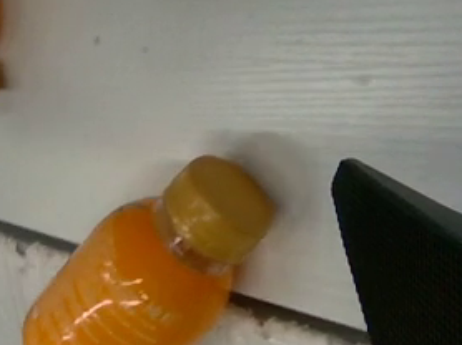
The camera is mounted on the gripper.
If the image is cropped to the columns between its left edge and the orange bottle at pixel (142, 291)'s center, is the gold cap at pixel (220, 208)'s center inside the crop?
No
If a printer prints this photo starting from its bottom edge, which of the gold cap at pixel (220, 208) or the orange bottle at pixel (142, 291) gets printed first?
The orange bottle
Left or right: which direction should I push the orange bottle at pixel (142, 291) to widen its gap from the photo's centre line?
Left
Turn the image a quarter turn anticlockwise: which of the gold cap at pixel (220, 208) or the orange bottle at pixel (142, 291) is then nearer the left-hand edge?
The gold cap
